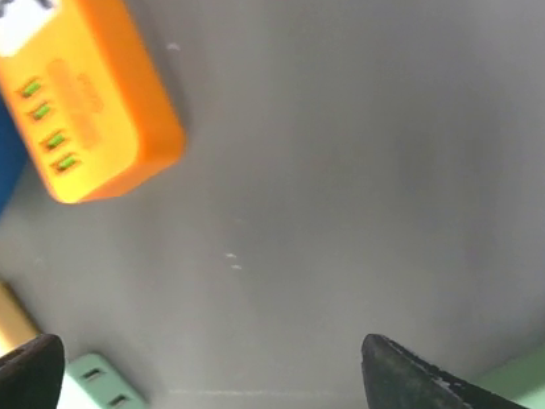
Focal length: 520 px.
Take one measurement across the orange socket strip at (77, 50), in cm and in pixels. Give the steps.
Real size: about 5.7 cm
Edge pixels: (2, 87), (134, 24)
Apparent size = sqrt((134 - 2)^2 + (87 - 24)^2) = 146 px
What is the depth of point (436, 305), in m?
0.179
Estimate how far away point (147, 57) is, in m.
0.199
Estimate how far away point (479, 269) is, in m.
0.169
